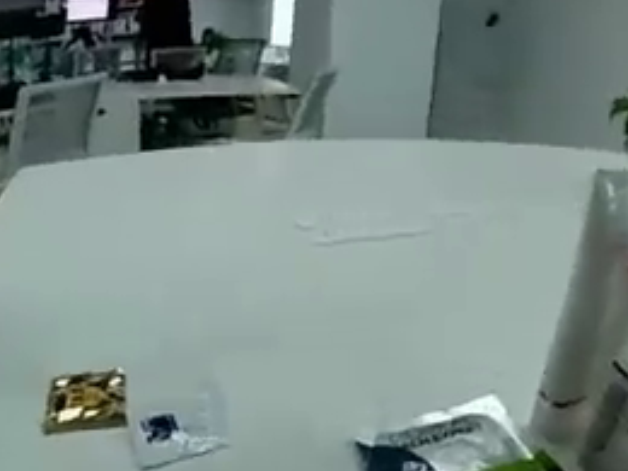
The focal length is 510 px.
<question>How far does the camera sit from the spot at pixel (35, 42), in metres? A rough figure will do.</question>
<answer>4.20</answer>
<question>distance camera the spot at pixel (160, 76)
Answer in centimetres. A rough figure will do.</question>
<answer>305</answer>
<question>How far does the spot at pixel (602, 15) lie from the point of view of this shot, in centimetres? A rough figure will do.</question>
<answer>247</answer>
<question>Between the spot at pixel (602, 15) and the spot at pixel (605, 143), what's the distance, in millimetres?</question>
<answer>790</answer>
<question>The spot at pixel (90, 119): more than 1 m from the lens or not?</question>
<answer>Yes.</answer>
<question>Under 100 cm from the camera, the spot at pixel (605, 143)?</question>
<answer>No.</answer>
